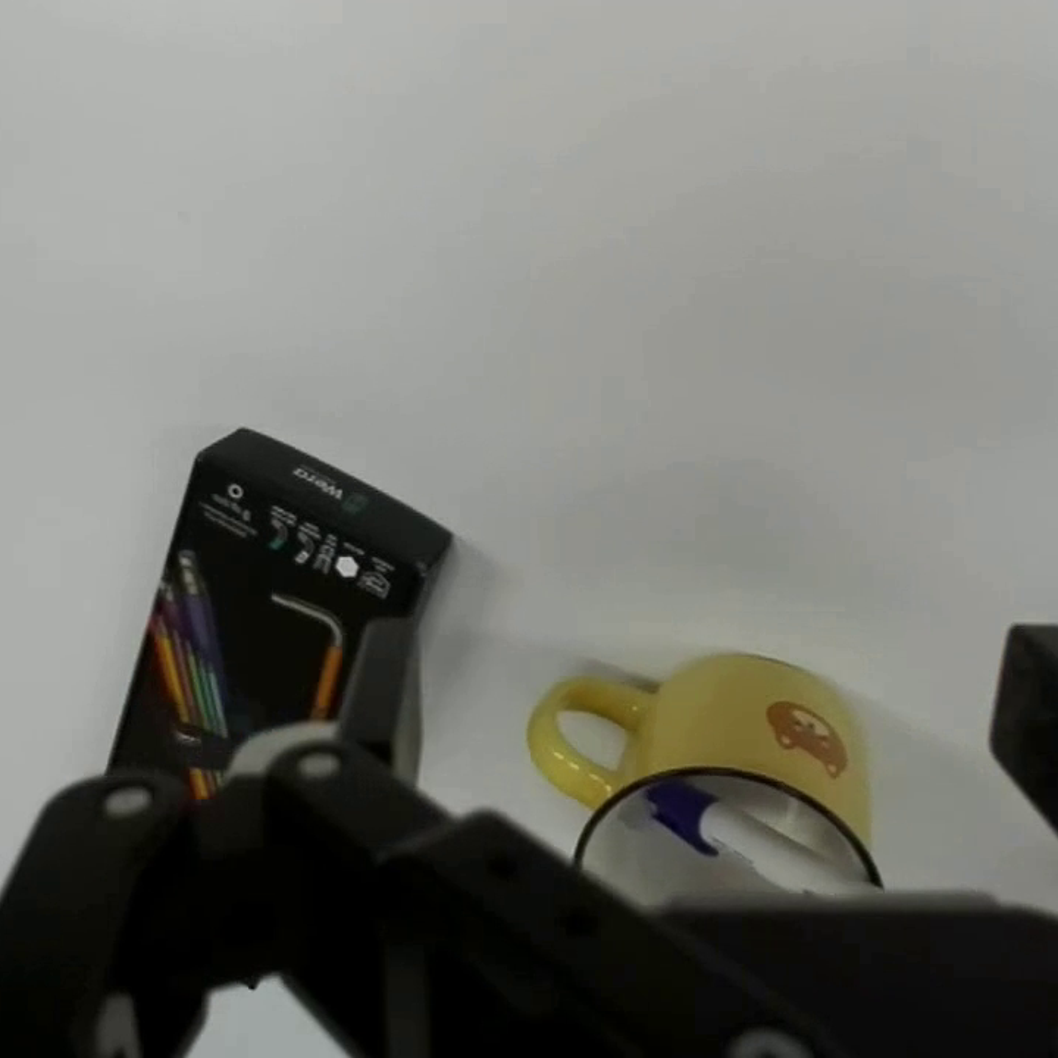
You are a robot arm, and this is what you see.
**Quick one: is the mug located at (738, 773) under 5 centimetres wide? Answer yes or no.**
No

